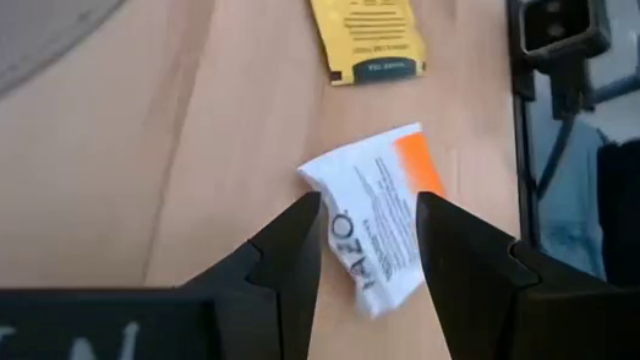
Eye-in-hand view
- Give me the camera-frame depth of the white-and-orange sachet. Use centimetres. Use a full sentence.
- The camera sees the white-and-orange sachet at a depth of 16.3 centimeters.
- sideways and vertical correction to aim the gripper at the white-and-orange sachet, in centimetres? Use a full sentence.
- Pointing the fingers straight at the white-and-orange sachet calls for a shift of 0.7 centimeters right and 2.9 centimeters down.
